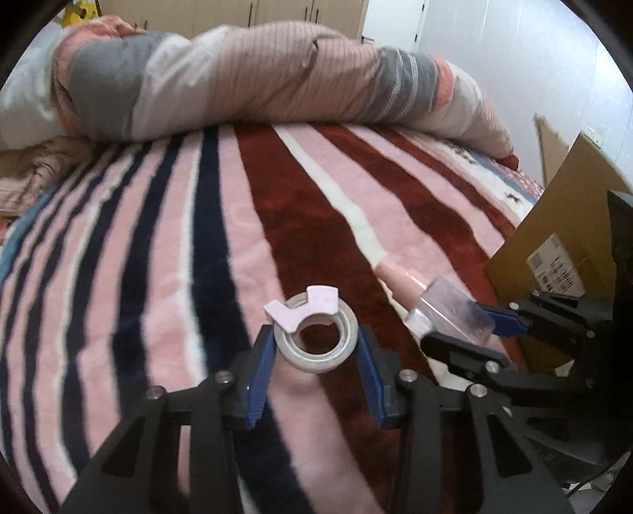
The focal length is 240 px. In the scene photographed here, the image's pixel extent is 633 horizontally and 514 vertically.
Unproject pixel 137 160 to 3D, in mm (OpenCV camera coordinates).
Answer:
(-307, -185, 306)

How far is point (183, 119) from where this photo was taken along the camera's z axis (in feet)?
1.067

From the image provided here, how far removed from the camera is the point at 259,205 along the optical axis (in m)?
0.233

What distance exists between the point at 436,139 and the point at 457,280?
0.501 metres

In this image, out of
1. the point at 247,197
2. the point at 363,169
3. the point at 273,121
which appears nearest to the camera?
the point at 247,197

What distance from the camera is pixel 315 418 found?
120 mm

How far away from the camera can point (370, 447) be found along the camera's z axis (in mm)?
111

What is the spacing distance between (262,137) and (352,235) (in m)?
0.289

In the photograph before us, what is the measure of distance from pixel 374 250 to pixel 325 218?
2.22 inches

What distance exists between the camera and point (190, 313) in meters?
0.150

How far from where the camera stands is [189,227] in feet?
0.674

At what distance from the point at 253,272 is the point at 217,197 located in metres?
0.117

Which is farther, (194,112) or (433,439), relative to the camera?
(194,112)

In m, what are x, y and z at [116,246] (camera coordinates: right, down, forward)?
(-0.198, -0.021, 0.182)

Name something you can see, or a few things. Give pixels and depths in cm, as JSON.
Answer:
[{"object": "tape roll", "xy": [317, 340], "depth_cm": 15.2}, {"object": "rolled duvet", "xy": [253, 83], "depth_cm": 31.7}]

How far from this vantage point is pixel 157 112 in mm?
280

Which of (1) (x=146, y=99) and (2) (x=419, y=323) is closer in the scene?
(2) (x=419, y=323)

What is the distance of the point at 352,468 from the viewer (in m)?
0.102
